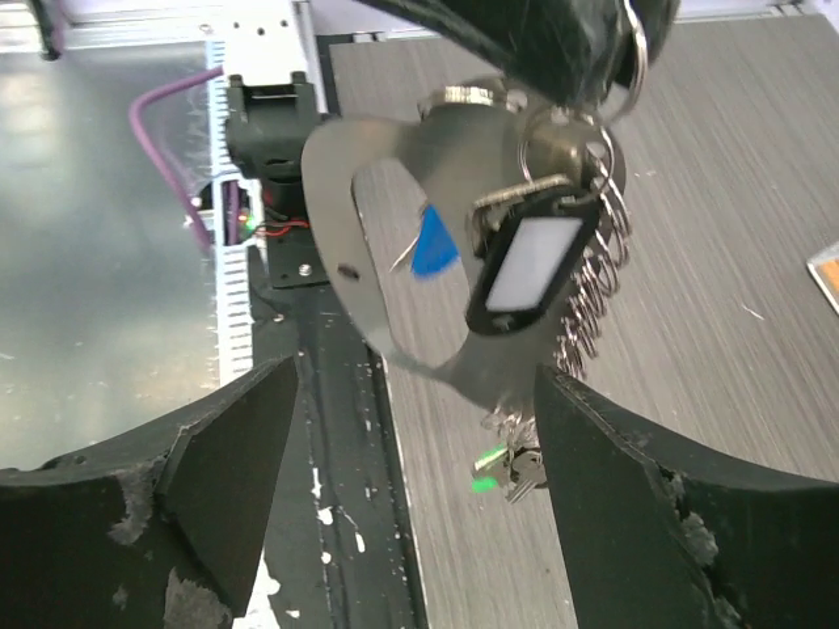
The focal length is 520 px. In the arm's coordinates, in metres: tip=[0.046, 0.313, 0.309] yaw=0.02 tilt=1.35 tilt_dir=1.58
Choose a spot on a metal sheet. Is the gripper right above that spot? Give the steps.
Metal sheet: pixel (105, 262)
Where the gripper would land: (397, 503)
Offset right in the picture ≈ -0.279 m
Offset up in the picture ≈ 0.206 m
Picture right, in the arm's axes = (cos(yaw), sin(yaw)) = (cos(0.02), sin(0.02)) = (1.000, 0.020)
Picture up, in the arm's axes = (-sin(yaw), cos(yaw)) = (-0.020, 1.000)
Move = offset right * picture right + offset up * picture up = -0.279 * (1.000, 0.020) + 0.206 * (-0.020, 1.000) = (-0.283, 0.200) m
Target = tip + move = (0.046, 0.313) + (-0.283, 0.200) = (-0.237, 0.513) m
Length of the move = sqrt((-0.283)^2 + 0.200^2) = 0.347 m
Lined up (within 0.02 m)? 0.347 >= 0.02, so no
